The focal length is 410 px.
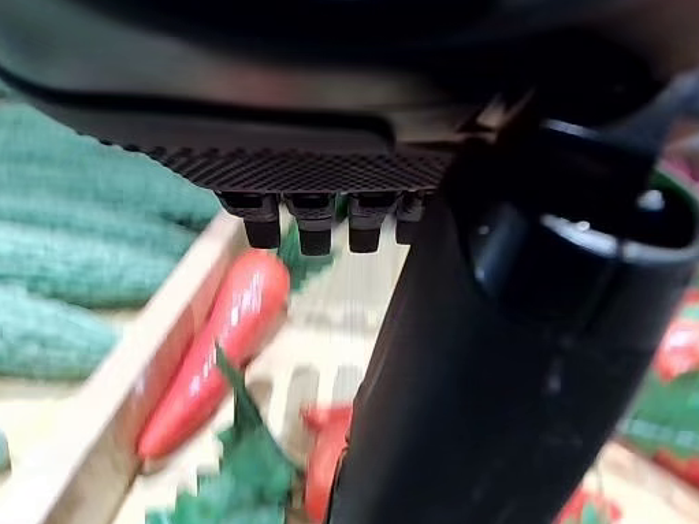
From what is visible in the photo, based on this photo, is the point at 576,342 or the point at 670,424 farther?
the point at 670,424

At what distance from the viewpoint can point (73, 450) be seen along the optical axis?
133 millimetres

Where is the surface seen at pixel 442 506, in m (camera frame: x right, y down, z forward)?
(0.014, 0.038, 0.062)

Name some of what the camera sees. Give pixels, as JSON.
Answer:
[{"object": "carrot", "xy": [235, 316]}]

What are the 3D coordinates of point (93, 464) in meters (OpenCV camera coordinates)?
(-0.089, 0.071, 0.139)

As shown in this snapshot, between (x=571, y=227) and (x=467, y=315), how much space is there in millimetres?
14

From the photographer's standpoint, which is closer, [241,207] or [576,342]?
[576,342]

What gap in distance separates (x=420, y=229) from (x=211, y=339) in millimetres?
176

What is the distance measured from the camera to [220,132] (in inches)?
2.42

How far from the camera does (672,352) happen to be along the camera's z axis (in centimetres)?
22.3

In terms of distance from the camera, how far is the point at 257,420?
0.539 ft

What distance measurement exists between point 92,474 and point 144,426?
0.03m

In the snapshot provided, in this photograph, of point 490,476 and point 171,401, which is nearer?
point 490,476

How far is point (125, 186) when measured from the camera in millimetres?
307

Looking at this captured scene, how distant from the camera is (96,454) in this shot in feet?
0.46

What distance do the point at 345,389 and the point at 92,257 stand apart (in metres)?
0.17

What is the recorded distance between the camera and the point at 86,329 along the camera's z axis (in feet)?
0.67

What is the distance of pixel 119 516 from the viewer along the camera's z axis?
15.7cm
